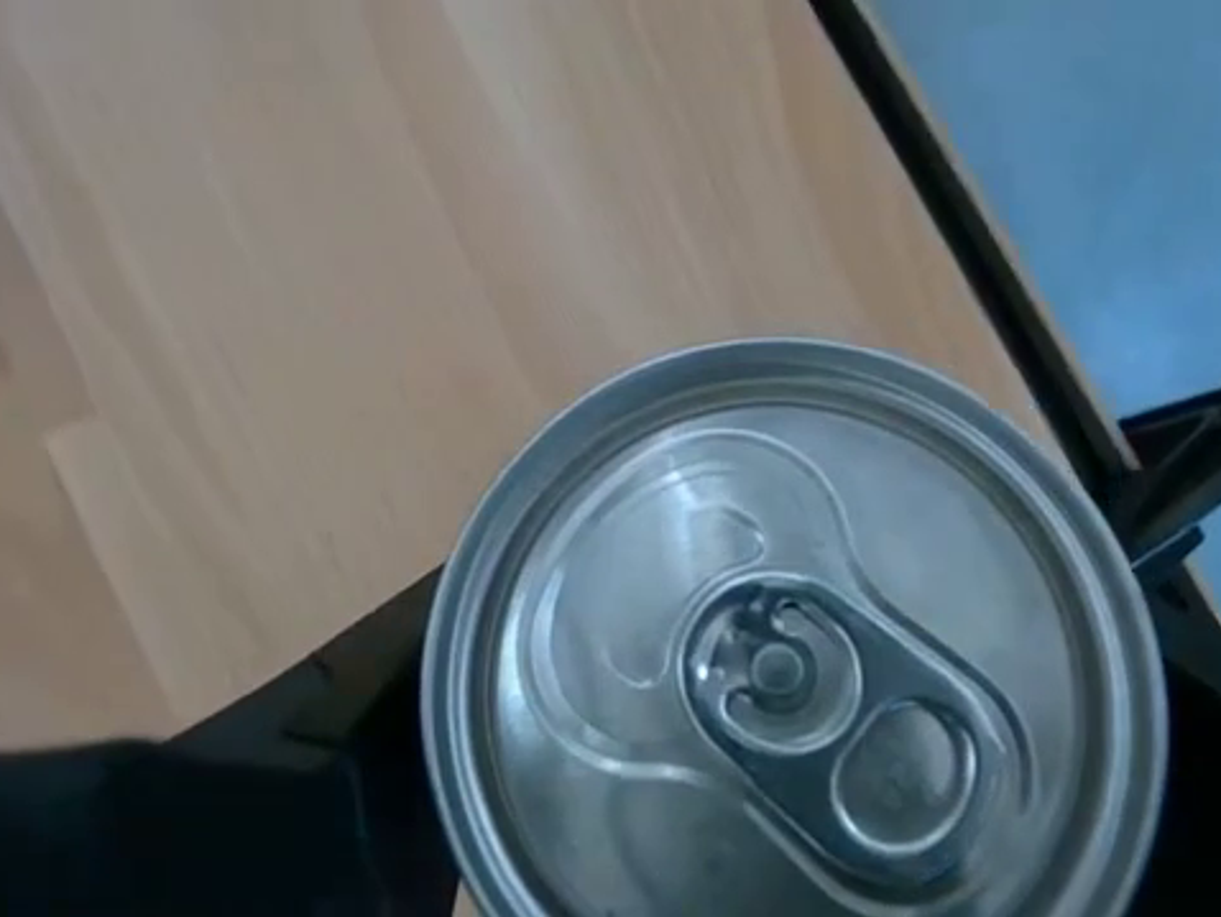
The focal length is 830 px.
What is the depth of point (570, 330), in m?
0.20
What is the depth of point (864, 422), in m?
0.09
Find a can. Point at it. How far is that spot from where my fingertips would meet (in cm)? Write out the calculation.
Where the fingertips would meet: at (746, 604), depth: about 10.9 cm
Can: at (795, 698), depth: about 7.6 cm
Ahead = object depth - fingertip depth = 7.6 - 10.9 = -3.3 cm
Right of the fingertips: about 0.1 cm
Down from the fingertips: about 0.3 cm
Distance = sqrt(ahead^2 + right^2 + down^2) = sqrt((-3.3)^2 + 0.1^2 + 0.3^2) = 3.3 cm
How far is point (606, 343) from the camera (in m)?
0.20
